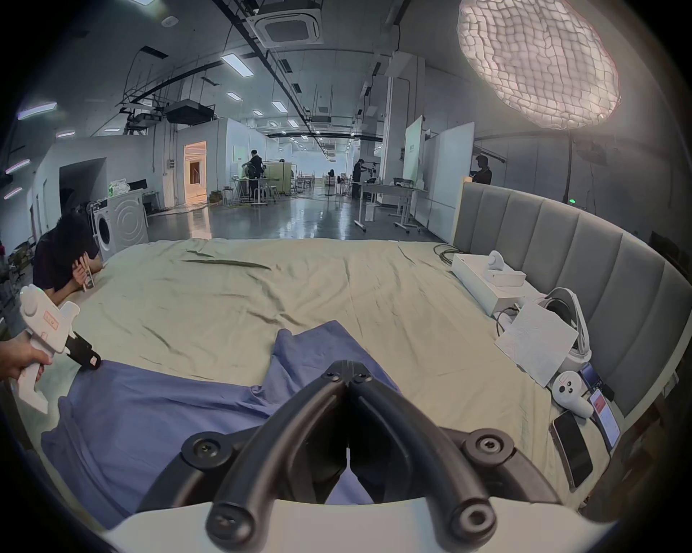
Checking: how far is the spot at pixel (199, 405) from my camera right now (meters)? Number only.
0.209
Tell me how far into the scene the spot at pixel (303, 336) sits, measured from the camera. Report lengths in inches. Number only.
14.7
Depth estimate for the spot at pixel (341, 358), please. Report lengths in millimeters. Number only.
335
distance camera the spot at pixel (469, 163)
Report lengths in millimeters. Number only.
1997
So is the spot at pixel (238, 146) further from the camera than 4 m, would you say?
Yes.
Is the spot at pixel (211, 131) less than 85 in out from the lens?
No.
